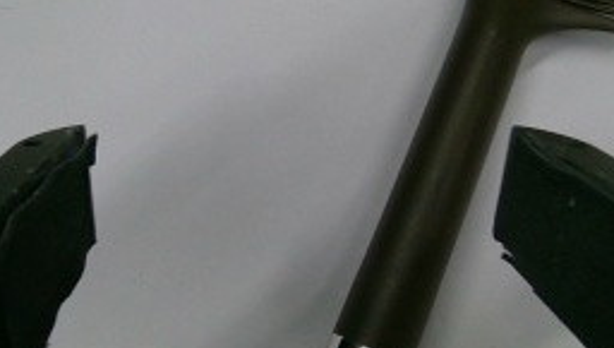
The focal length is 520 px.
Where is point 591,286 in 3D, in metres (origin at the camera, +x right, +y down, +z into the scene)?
(0.041, 0.016, 0.079)

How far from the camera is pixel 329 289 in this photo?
5.48 inches

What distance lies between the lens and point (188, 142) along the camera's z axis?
157mm

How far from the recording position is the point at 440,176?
132 mm

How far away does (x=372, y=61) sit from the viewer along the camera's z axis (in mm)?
156

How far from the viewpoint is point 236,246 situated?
0.145 meters

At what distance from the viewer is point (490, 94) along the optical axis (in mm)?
140

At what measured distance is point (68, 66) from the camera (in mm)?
175

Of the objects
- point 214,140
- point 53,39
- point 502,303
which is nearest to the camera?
point 502,303

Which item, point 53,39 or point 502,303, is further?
point 53,39

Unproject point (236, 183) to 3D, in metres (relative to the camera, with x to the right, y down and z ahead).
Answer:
(-0.021, 0.003, 0.151)

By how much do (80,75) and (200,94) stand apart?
47mm

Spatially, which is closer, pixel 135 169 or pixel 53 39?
pixel 135 169

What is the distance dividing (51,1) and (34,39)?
0.017m

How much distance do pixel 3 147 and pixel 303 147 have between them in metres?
0.105

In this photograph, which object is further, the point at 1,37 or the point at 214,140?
the point at 1,37

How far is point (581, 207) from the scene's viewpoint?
0.081m

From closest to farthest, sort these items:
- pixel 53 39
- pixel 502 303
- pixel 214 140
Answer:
pixel 502 303 → pixel 214 140 → pixel 53 39

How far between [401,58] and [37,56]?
5.03 inches

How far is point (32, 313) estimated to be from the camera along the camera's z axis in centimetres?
7.3

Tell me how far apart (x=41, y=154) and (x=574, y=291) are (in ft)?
0.285

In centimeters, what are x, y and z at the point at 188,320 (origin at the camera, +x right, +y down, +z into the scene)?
(-3.3, 4.0, 14.1)

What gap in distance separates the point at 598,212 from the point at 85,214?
0.083 metres
